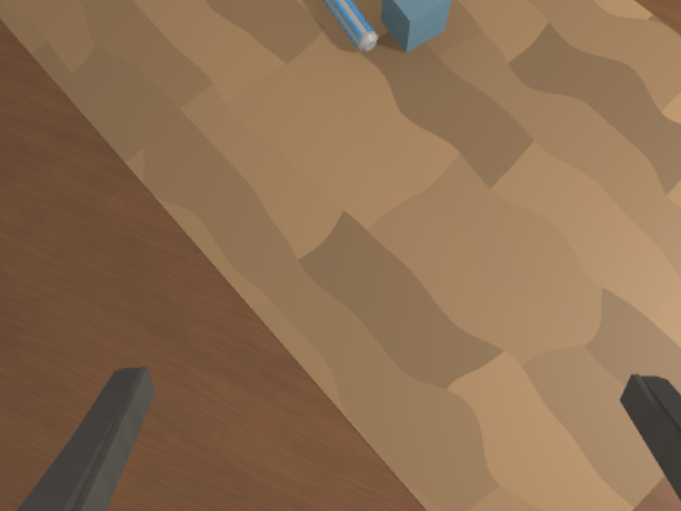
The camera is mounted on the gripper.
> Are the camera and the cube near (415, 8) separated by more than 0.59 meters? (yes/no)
No.
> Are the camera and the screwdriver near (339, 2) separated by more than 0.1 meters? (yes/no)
Yes.
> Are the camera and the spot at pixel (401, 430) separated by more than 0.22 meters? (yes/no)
Yes.
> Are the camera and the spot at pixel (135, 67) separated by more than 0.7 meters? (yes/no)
No.
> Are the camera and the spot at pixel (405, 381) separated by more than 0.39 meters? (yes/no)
No.
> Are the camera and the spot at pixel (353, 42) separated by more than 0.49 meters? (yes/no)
No.
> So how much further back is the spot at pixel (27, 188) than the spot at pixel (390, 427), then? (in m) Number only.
0.045
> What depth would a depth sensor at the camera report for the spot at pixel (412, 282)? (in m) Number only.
0.298
